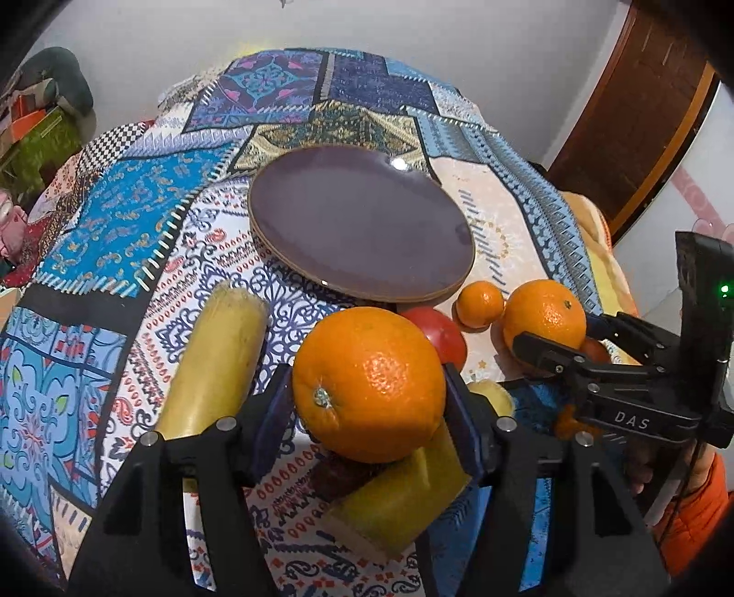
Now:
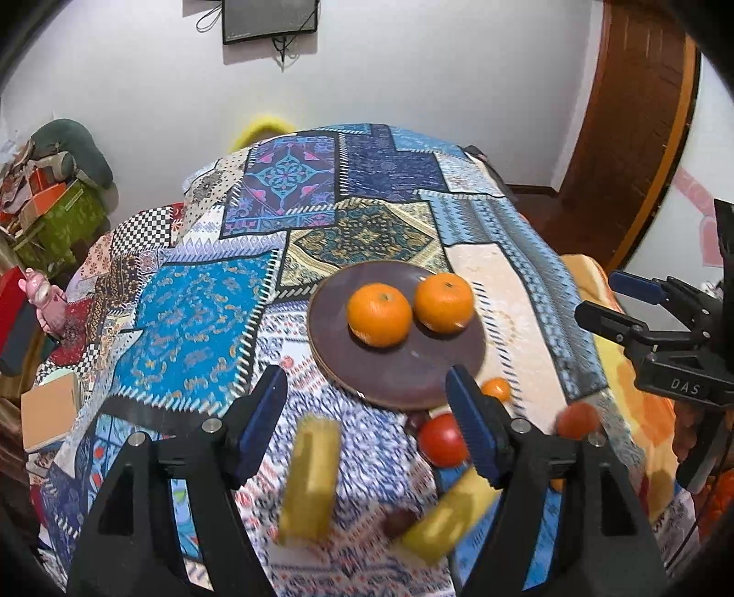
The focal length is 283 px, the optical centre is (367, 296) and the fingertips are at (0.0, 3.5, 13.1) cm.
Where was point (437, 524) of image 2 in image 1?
[398, 496]
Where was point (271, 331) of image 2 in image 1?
[208, 203]
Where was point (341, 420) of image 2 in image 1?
[270, 309]
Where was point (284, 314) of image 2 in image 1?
[228, 186]
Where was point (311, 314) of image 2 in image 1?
[254, 185]
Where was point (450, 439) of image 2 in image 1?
[429, 340]
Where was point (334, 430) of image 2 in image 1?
[254, 312]
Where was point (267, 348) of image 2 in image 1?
[197, 219]
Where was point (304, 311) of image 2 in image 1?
[250, 183]
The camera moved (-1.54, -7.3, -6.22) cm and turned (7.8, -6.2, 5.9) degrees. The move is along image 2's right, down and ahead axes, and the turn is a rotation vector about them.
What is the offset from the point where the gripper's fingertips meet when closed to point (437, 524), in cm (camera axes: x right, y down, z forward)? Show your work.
Match in image 1: (398, 496)
Lens distortion: too large to triangulate
Depth by eye ≈ 14.4 cm
Right of the camera ≈ 4.8 cm
Down from the camera ≈ 15.8 cm
From the fingertips = (right, down, depth) - fingertips = (4.8, 15.8, 14.4) - (0.0, 3.5, 13.1) = (4.8, 12.3, 1.3) cm
Between the fingers? no
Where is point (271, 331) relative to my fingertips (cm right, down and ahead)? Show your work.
Match in image 1: (208, 203)
Lens distortion: too large to triangulate
Depth by eye ≈ 28.2 cm
Right of the camera ≈ -10.1 cm
Down from the camera ≈ 3.7 cm
From the fingertips = (right, down, depth) - fingertips = (-10.1, 3.7, 28.2) - (0.0, 3.5, 13.1) = (-10.1, 0.2, 15.1) cm
Between the fingers? no
